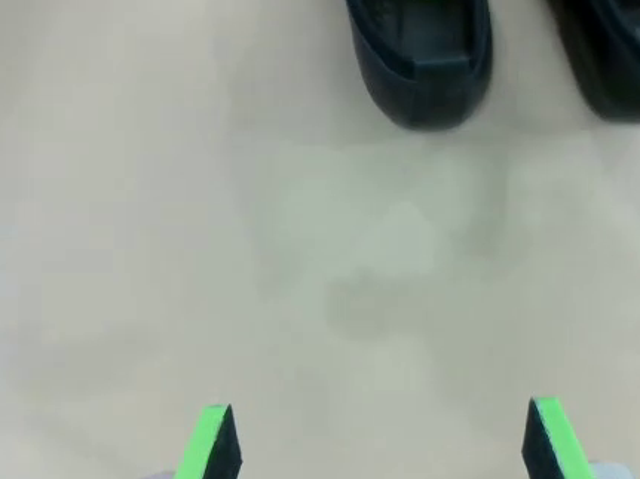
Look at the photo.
**Between point [193, 362] and point [422, 461], how far is it?
(a) 17.0cm
(b) 26.8cm**
a

**depth from camera for point [193, 362]
(a) 21.4cm
(b) 97.5cm
(c) 58.8cm
(d) 35.5cm**
d

**Say which is more distant from the camera: point [349, 156] or point [403, 31].
(a) point [349, 156]
(b) point [403, 31]**
a

**camera to point [422, 461] distance pls
(a) 72.3cm
(b) 34.2cm**
b

**Give me the depth of point [48, 39].
(a) 52.2cm
(b) 23.4cm
(c) 35.0cm
(d) 15.7cm**
c

